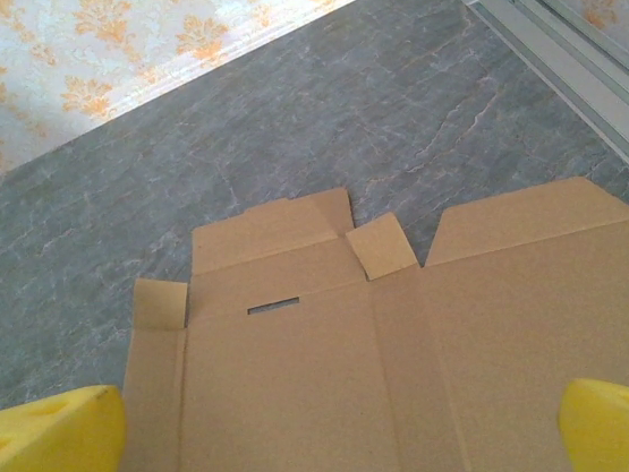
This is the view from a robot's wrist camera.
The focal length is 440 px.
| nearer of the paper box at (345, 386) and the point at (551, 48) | paper box at (345, 386) |
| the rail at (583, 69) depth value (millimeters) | 355 |
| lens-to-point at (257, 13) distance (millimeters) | 476 |
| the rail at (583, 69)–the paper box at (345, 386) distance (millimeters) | 321 |
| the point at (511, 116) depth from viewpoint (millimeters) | 334 |
